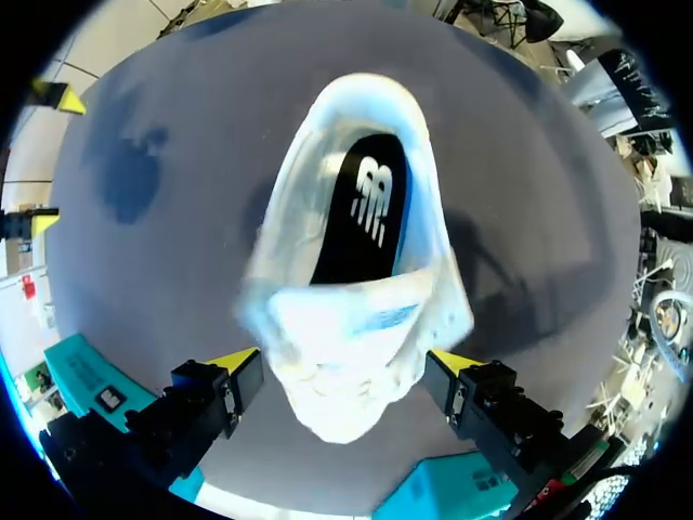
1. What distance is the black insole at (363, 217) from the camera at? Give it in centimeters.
approx. 15.4 centimeters
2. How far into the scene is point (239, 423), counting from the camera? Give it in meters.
approx. 0.235 meters
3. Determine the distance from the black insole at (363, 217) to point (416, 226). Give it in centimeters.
approx. 4.2 centimeters
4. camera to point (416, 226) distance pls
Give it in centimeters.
approx. 12.4 centimeters
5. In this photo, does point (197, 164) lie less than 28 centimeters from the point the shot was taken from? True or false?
true
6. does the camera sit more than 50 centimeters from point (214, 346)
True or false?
false
